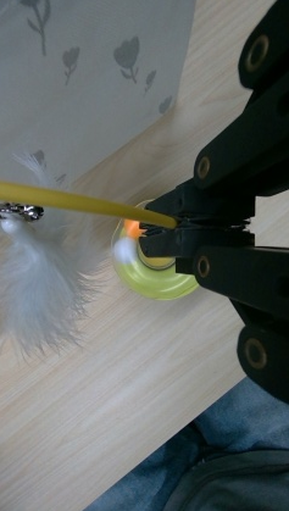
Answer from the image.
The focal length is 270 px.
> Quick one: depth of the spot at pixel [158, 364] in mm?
278 mm.
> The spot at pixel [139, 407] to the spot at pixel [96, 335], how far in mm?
89 mm.
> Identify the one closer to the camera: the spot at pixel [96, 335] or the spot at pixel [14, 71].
The spot at pixel [14, 71].
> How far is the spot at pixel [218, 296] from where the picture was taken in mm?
281 mm.
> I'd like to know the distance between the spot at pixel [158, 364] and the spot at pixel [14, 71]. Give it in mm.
265 mm.
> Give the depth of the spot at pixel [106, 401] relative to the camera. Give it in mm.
277 mm.
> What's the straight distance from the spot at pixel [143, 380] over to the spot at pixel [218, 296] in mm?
118 mm.
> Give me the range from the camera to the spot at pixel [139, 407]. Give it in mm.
276 mm.
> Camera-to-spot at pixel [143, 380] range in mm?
277 mm.
